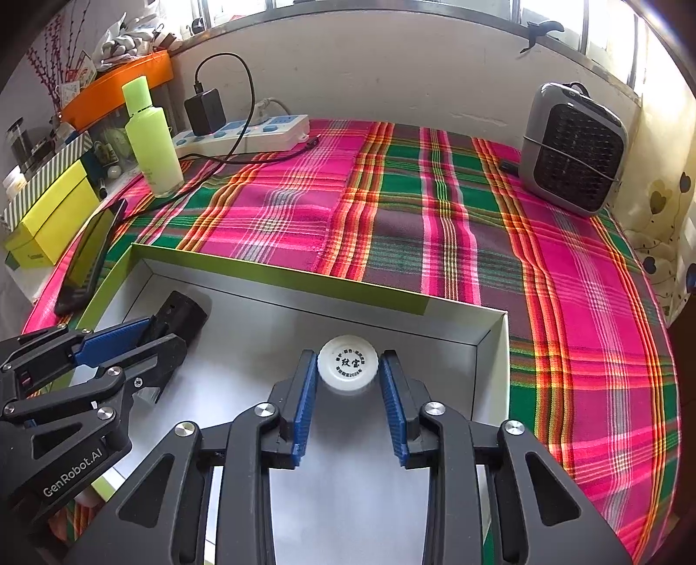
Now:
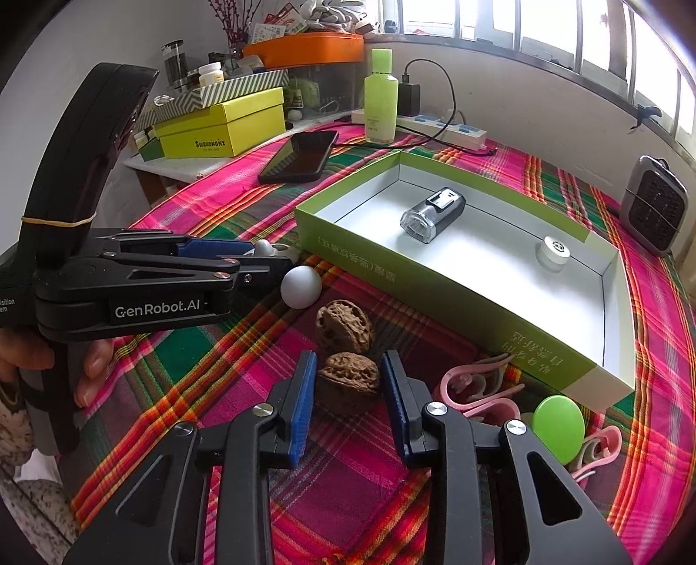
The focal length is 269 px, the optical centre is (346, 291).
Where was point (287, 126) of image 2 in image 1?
[101, 196]
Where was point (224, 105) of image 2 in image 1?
[25, 221]
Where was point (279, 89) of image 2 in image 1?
[78, 162]
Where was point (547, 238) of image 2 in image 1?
[327, 348]
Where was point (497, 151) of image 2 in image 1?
[323, 137]
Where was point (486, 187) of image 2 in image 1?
[226, 267]
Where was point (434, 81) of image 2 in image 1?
[252, 70]
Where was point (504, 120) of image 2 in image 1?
[344, 87]
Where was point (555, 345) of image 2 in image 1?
out of view
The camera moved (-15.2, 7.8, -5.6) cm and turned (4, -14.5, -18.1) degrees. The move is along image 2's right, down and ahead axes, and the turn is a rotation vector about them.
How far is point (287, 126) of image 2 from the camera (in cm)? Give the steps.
Same point in image 1: (101, 196)
Lens distortion: too large to triangulate
Estimated depth ~ 45.2 cm
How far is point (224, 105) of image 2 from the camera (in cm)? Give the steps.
Same point in image 1: (25, 221)
Lens distortion: too large to triangulate
Estimated depth ~ 30.2 cm
